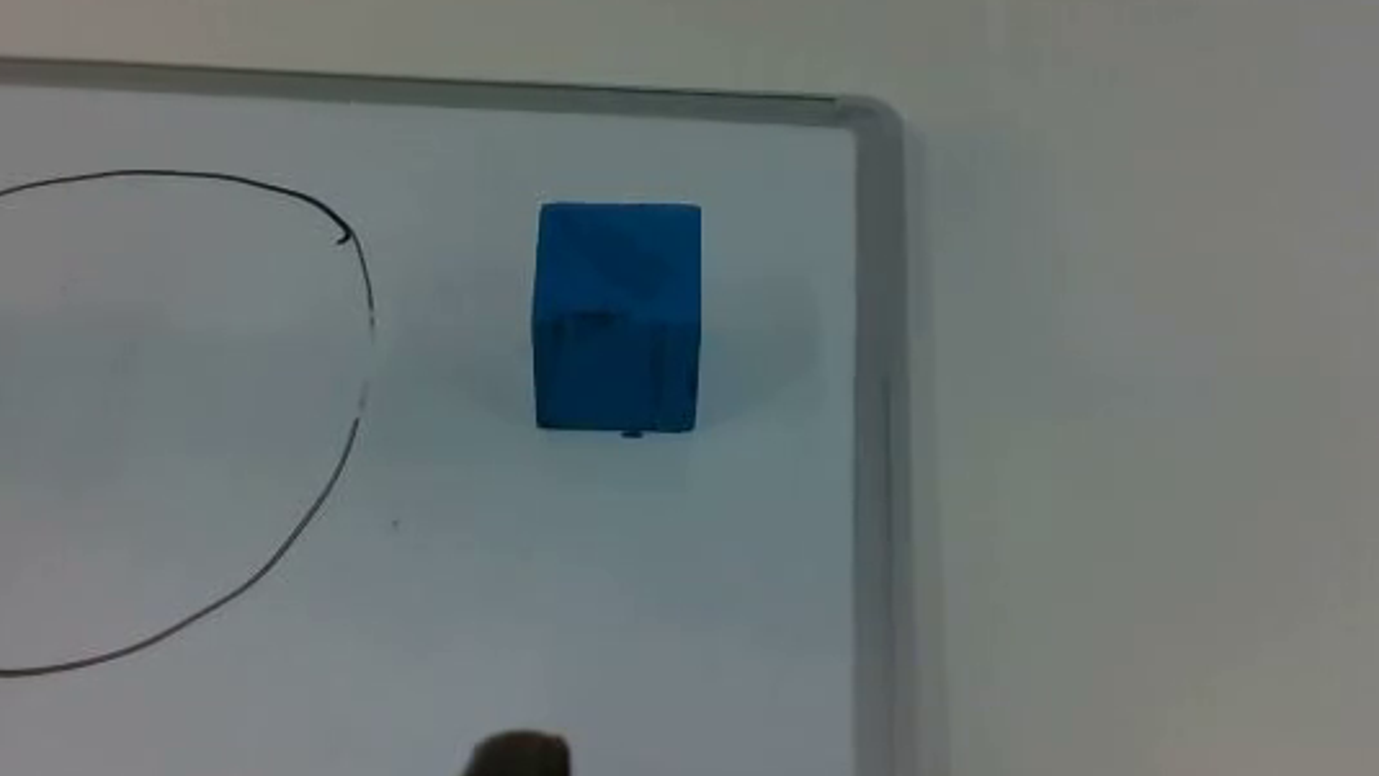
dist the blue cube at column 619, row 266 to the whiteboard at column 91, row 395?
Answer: 6.9 in
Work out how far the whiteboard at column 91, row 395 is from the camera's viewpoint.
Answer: 19.6 in
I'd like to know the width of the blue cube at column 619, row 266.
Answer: 1.9 in
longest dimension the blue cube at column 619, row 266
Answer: 2.7 in
